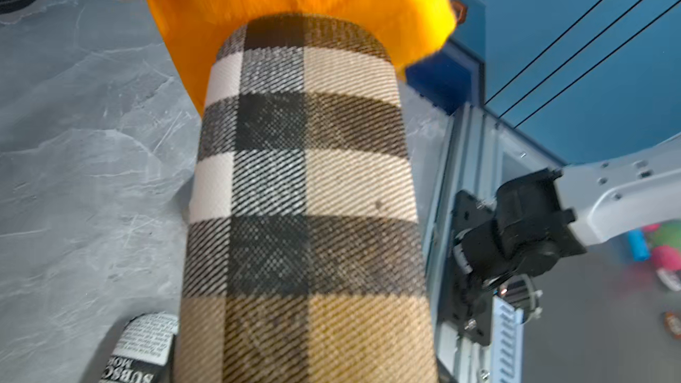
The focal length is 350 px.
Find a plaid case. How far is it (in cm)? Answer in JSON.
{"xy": [307, 379], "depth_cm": 6.8}
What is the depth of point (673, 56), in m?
0.546
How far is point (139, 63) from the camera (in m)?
0.425
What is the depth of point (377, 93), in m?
0.100
